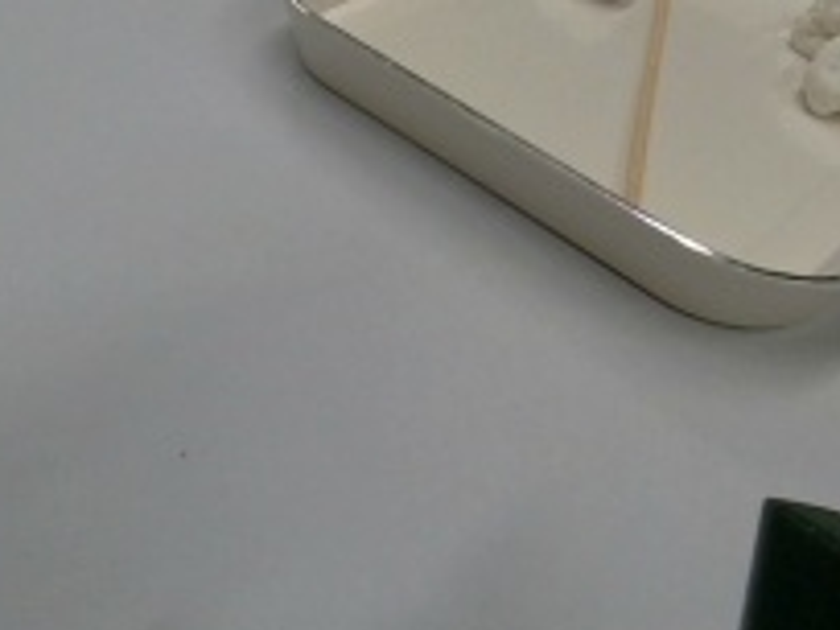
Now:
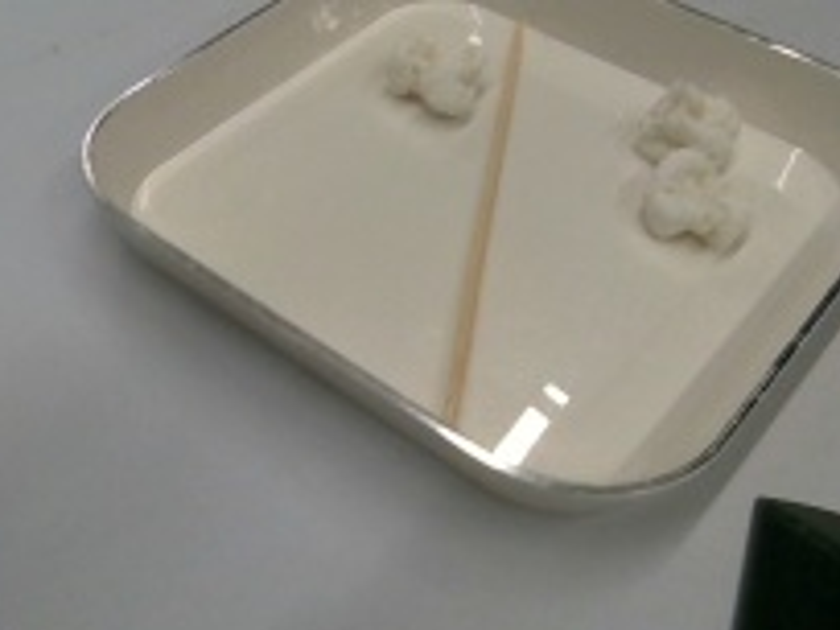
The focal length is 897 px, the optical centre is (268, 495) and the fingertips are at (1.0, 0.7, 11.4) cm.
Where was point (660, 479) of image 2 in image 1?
out of view
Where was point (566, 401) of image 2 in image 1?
[738, 231]
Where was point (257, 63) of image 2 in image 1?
out of view
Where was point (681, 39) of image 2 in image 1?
out of view
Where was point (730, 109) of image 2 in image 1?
out of view
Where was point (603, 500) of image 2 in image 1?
[794, 291]
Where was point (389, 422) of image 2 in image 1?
[564, 233]
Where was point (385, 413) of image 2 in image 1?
[562, 221]
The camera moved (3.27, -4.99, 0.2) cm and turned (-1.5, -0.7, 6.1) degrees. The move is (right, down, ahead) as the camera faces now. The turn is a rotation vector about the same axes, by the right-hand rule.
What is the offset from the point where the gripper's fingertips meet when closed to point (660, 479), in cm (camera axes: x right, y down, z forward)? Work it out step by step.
In image 1: out of view, so can't triangulate
Depth by eye ~ 15.0 cm
Right of the camera = (x - centre x) * depth / focal length = (660 - 268) * 15.0 / 897 = 6.6 cm
Down from the camera = (y - centre y) * depth / focal length = (479 - 495) * 15.0 / 897 = -0.3 cm
Offset = (right, down, depth) - fingertips = (6.6, -0.3, 15.0) - (1.0, 0.7, 11.4) = (5.6, -1.0, 3.6) cm
Is that point where the fingertips would close? no
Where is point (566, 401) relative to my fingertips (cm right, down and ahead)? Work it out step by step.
In image 1: (738, 231)
Lens distortion: small
With the camera's turn undone = (738, 231) rotated by (1.5, 0.7, -6.1) degrees = (724, 154)
Disparity in y = 154 - 401 = -247 px
Pixels from centre = 154 - 495 = -341 px
Depth = (focal length * move down - pixels from centre * move ahead) / disparity = (897 * (-4.99) - (-341) * 0.2) / (-247) = (-4476.03 - (-68.2)) / (-247) = -4407.83 / (-247) = 17.8 cm
Right of the camera = (x - centre x) * depth / focal length = (566 - 268) * 17.8 / 897 = 5.9 cm
Down from the camera = (y - centre y) * depth / focal length = (401 - 495) * 17.8 / 897 = -1.9 cm
Offset = (right, down, depth) - fingertips = (5.9, -1.9, 17.8) - (1.0, 0.7, 11.4) = (4.9, -2.6, 6.4) cm
Is that point where the fingertips would close? no
